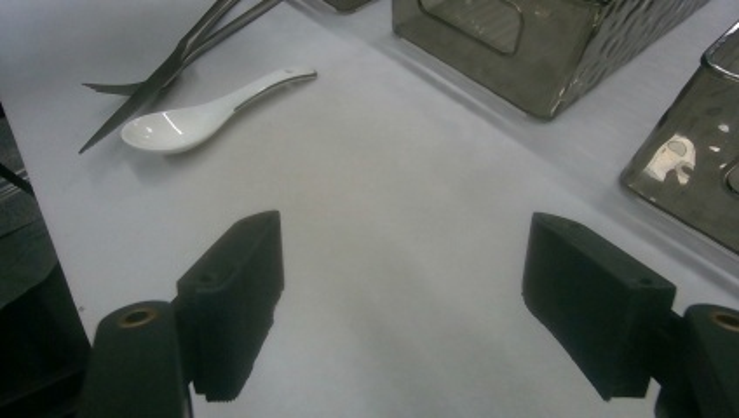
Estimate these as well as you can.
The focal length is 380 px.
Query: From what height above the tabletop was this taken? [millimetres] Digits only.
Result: 177
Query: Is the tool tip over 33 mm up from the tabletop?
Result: Yes
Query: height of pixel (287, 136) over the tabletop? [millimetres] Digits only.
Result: 0
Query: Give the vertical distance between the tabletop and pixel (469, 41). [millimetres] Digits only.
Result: 28
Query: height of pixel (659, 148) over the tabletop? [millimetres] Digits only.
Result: 34
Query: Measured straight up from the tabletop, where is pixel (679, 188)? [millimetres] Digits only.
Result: 21
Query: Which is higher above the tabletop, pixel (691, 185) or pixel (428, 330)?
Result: pixel (691, 185)
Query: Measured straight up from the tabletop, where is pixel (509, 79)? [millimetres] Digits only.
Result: 19
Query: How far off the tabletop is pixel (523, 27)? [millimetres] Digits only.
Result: 53
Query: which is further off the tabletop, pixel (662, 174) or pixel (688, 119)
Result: pixel (688, 119)
